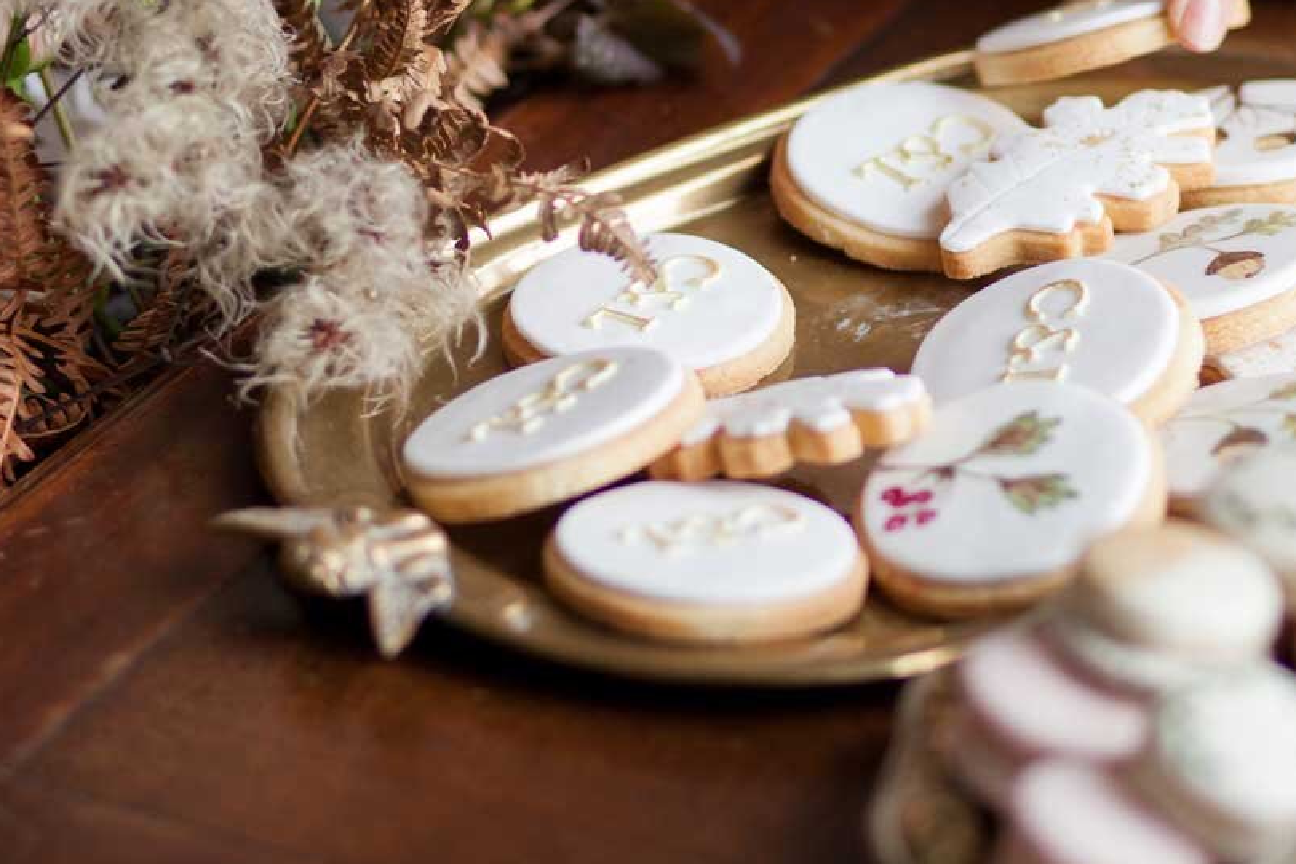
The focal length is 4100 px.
depth reading for the spot at (531,432) - 86.3 centimeters.
the monogram iced cookie at (705,564) depth estimate - 83.2 centimeters.
3D dist the spot at (152,521) to the monogram iced cookie at (705,564) - 13.9 centimeters.
camera depth of the oval cookie with pressed flower at (1005,500) - 83.6 centimeters.
